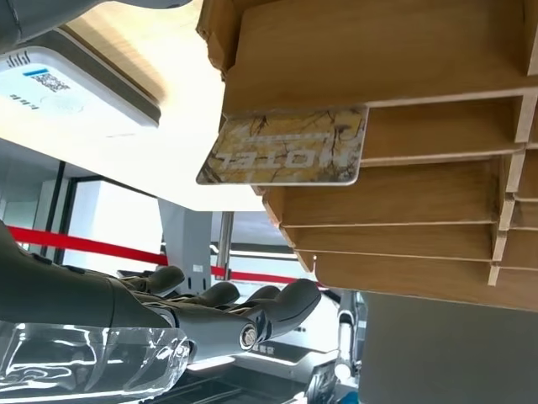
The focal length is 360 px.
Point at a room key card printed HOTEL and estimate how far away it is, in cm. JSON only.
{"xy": [285, 149], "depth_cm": 11.9}
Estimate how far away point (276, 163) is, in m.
0.116
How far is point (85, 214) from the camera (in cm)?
369.2
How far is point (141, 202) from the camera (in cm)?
399.0
